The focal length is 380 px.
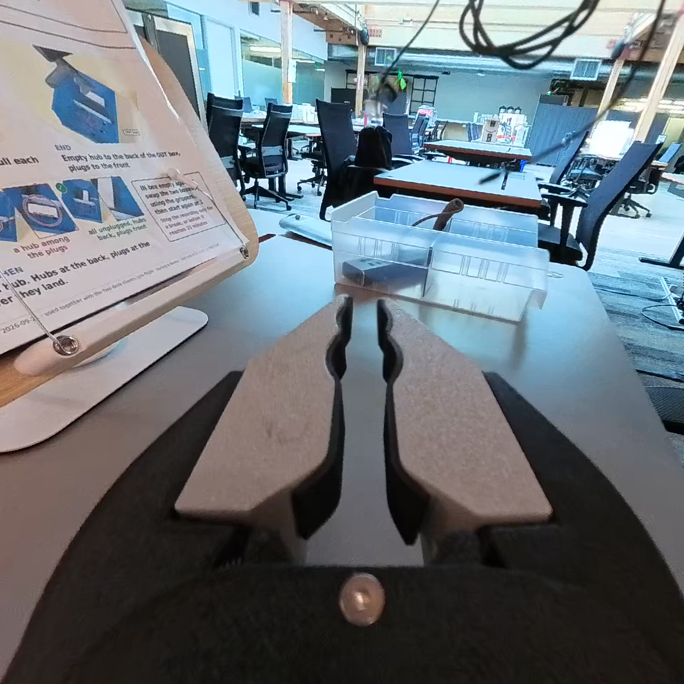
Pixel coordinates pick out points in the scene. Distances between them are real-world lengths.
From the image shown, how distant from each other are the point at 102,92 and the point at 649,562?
0.414 meters

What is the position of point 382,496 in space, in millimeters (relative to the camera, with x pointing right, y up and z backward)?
(28, -103, -254)

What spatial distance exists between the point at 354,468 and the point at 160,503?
0.718 ft

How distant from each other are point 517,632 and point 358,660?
20 mm

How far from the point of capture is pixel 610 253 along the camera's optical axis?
11.681 ft

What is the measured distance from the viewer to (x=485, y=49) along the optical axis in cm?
105.3

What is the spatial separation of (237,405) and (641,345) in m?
2.586

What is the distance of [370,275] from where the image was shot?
20.98 inches

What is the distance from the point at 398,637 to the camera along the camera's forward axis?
4.7cm

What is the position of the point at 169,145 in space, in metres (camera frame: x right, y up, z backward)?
(-0.156, 0.180, -0.355)

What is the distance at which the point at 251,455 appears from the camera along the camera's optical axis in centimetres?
7.6

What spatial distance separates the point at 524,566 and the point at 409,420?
33mm

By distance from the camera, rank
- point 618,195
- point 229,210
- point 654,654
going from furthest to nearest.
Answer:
point 618,195 > point 229,210 > point 654,654

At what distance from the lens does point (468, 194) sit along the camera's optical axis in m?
1.631

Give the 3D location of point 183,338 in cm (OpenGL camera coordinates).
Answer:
(-16.0, 0.4, -40.1)

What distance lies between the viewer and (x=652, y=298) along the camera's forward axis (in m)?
2.611

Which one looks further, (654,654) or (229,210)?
(229,210)

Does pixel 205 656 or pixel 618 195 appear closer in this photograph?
pixel 205 656

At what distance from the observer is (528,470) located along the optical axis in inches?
2.72

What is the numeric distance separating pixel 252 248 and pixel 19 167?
0.208 metres

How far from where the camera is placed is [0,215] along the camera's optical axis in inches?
9.02

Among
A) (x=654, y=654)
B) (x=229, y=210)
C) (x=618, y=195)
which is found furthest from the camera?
(x=618, y=195)
